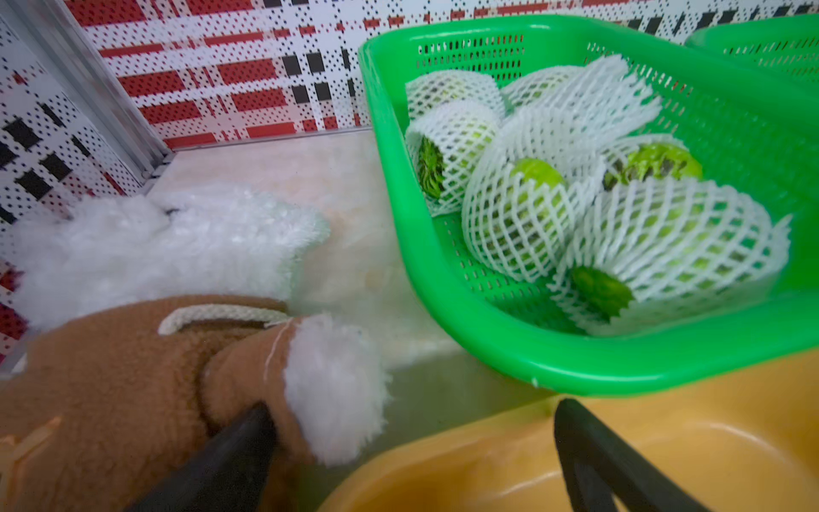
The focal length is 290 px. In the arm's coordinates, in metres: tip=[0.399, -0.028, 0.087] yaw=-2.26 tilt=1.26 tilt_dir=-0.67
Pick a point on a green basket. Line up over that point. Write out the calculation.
Green basket: at (425, 283)
Where the gripper would land: (416, 429)
Gap right in the picture: about 0.005 m
Gap up in the picture: about 0.033 m
Picture right, in the arm's axes = (cos(yaw), sin(yaw)) = (cos(-2.26), sin(-2.26)) = (-0.636, -0.772)
Picture up, in the arm's axes = (-sin(yaw), cos(yaw)) = (0.772, -0.636)
Move = gap right * picture right + gap up * picture up = 0.005 * (-0.636, -0.772) + 0.033 * (0.772, -0.636) = (0.022, -0.025) m
Goal = tip + move = (0.399, -0.028) + (0.022, -0.025) = (0.421, -0.053) m
Distance to move = sqrt(0.022^2 + (-0.025)^2) = 0.033 m
Already lined up (within 0.02 m)? 0.033 >= 0.02, so no
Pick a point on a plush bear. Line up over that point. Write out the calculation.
Plush bear: at (145, 252)
Where the gripper would land: (416, 429)
Gap right in the picture: about -0.120 m
Gap up in the picture: about 0.061 m
Picture right, in the arm's axes = (cos(yaw), sin(yaw)) = (cos(-2.26), sin(-2.26)) = (-0.636, -0.772)
Picture up, in the arm's axes = (-sin(yaw), cos(yaw)) = (0.772, -0.636)
Move = gap right * picture right + gap up * picture up = -0.120 * (-0.636, -0.772) + 0.061 * (0.772, -0.636) = (0.123, 0.054) m
Goal = tip + move = (0.399, -0.028) + (0.123, 0.054) = (0.522, 0.026) m
Distance to move = sqrt(0.123^2 + 0.054^2) = 0.134 m
Already lined up (within 0.02 m)? 0.134 >= 0.02, so no
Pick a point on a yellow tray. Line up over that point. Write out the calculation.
Yellow tray: at (686, 443)
Where the gripper would land: (416, 429)
Gap right in the picture: about 0.134 m
Gap up in the picture: about 0.008 m (measured in the arm's xy plane; from this camera angle, the point appears below the landing spot)
Picture right, in the arm's axes = (cos(yaw), sin(yaw)) = (cos(-2.26), sin(-2.26)) = (-0.636, -0.772)
Picture up, in the arm's axes = (-sin(yaw), cos(yaw)) = (0.772, -0.636)
Move = gap right * picture right + gap up * picture up = 0.134 * (-0.636, -0.772) + 0.008 * (0.772, -0.636) = (-0.079, -0.109) m
Goal = tip + move = (0.399, -0.028) + (-0.079, -0.109) = (0.320, -0.137) m
Distance to move = sqrt((-0.079)^2 + (-0.109)^2) = 0.135 m
Already lined up (within 0.02 m)? 0.135 >= 0.02, so no
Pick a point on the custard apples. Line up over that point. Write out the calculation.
Custard apples: at (537, 171)
Where the gripper would land: (416, 429)
Gap right in the picture: about 0.071 m
Gap up in the picture: about 0.115 m
Picture right, in the arm's axes = (cos(yaw), sin(yaw)) = (cos(-2.26), sin(-2.26)) = (-0.636, -0.772)
Picture up, in the arm's axes = (-sin(yaw), cos(yaw)) = (0.772, -0.636)
Move = gap right * picture right + gap up * picture up = 0.071 * (-0.636, -0.772) + 0.115 * (0.772, -0.636) = (0.044, -0.128) m
Goal = tip + move = (0.399, -0.028) + (0.044, -0.128) = (0.443, -0.156) m
Distance to move = sqrt(0.044^2 + (-0.128)^2) = 0.135 m
Already lined up (within 0.02 m)? 0.135 >= 0.02, so no
